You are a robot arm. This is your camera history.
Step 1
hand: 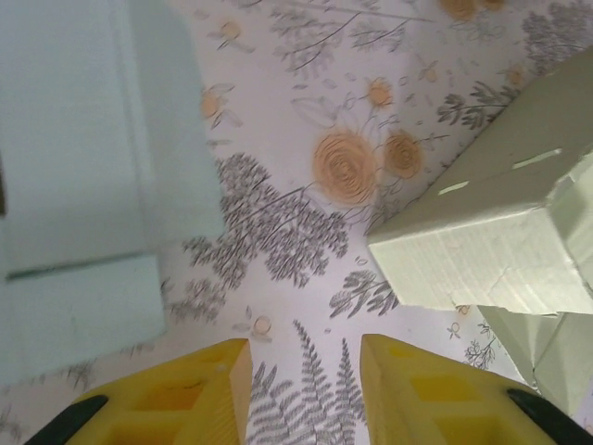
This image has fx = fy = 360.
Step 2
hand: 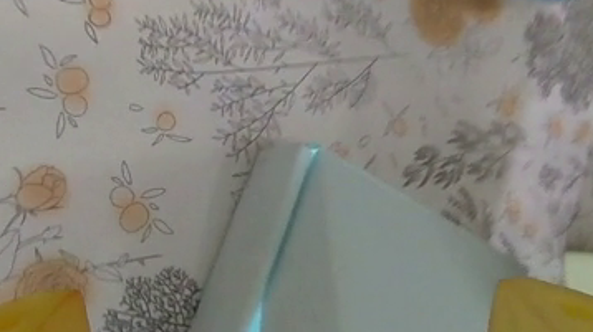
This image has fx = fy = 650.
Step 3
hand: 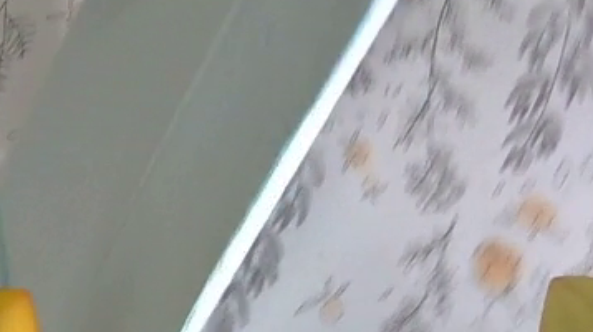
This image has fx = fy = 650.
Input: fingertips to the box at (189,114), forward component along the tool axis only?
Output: approximately 62 millimetres
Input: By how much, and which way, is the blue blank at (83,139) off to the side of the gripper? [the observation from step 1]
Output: left by 73 millimetres
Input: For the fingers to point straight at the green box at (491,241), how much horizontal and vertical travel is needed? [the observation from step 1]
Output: right by 65 millimetres / up by 11 millimetres
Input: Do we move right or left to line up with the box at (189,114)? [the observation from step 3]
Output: left
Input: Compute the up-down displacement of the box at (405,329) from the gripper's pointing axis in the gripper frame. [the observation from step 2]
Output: down by 103 millimetres
